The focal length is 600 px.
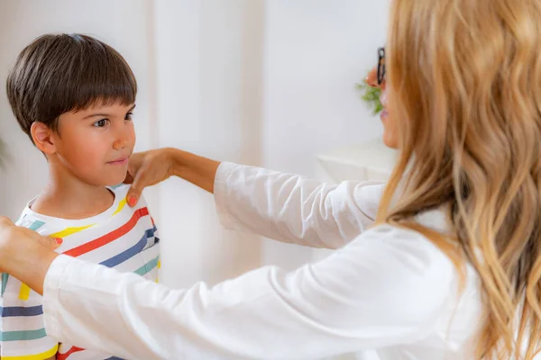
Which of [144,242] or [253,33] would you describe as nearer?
[144,242]

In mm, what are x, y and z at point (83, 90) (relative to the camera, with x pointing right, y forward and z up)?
(-285, 920, 137)

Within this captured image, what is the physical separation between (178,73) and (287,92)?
327 mm

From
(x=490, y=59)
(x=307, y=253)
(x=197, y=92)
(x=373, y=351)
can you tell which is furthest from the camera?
(x=307, y=253)

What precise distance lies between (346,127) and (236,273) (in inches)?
21.7

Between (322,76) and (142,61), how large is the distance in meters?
0.50

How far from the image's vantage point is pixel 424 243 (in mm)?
687

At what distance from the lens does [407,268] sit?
670mm

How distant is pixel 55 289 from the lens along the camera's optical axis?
29.6 inches

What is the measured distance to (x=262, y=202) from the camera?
3.80ft

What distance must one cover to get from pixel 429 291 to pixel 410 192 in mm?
131

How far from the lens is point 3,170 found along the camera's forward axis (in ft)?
5.11

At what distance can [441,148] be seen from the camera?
2.31 feet

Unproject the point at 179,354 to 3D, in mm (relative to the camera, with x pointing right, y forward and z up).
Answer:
(-109, 729, -210)

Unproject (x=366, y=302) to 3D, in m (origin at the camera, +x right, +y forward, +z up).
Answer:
(0.11, 0.67, -0.14)

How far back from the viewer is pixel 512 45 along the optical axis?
2.16 ft

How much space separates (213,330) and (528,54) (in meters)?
0.47

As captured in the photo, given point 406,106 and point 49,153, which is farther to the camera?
point 49,153

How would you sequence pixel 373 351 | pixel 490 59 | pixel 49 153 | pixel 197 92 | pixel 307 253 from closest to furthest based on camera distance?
pixel 490 59, pixel 373 351, pixel 49 153, pixel 197 92, pixel 307 253

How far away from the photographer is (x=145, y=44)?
148 cm

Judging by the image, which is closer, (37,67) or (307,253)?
(37,67)

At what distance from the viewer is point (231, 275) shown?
6.00 feet

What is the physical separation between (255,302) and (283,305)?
3cm
